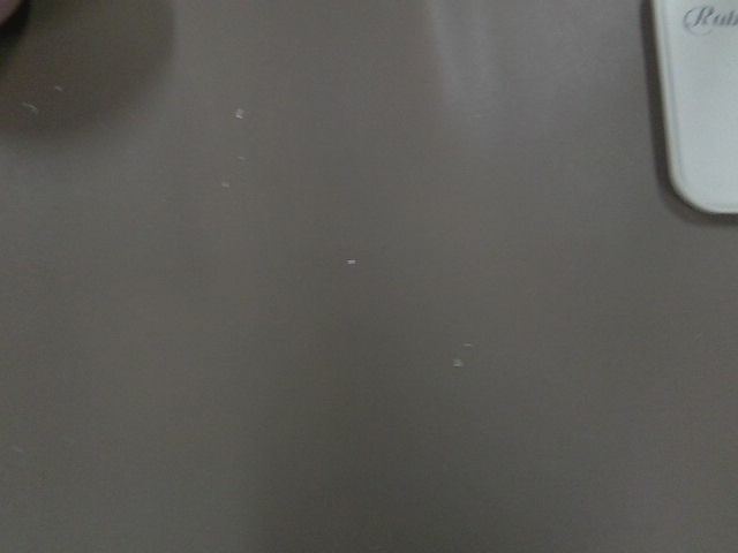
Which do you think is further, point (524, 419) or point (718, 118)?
point (718, 118)

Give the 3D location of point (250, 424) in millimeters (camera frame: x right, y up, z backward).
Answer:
(-89, -109, -403)

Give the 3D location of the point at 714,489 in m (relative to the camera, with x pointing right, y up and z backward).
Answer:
(0.254, -0.154, -0.393)

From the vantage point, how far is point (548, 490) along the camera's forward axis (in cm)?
39.2

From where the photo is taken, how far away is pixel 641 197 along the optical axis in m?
0.42

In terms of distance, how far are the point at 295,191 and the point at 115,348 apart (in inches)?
7.25

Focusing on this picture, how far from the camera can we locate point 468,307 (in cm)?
41.4

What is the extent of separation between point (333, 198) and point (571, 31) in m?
0.24

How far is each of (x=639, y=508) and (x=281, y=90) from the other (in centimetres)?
42.2

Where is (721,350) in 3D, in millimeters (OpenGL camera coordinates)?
(267, -54, -406)

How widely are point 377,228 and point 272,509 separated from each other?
0.23m

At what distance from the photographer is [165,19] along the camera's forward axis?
17.59 inches

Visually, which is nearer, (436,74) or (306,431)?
(306,431)

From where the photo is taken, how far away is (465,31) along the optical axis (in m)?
0.44

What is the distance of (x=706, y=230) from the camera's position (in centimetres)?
41.9

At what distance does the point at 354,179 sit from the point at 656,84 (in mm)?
256

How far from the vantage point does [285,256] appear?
1.379 feet

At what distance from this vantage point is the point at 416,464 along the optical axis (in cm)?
39.7

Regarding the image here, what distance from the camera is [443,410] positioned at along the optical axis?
0.40 meters

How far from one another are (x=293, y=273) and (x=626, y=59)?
12.67 inches

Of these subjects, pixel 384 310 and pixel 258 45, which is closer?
pixel 384 310
